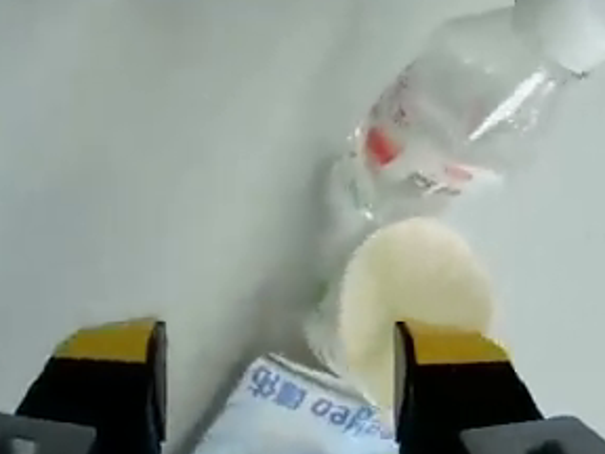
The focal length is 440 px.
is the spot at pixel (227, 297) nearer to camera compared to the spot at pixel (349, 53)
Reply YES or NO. YES
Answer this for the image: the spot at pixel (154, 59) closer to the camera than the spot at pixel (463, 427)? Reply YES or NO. NO
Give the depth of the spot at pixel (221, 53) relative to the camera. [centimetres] 25.2 cm from the camera.
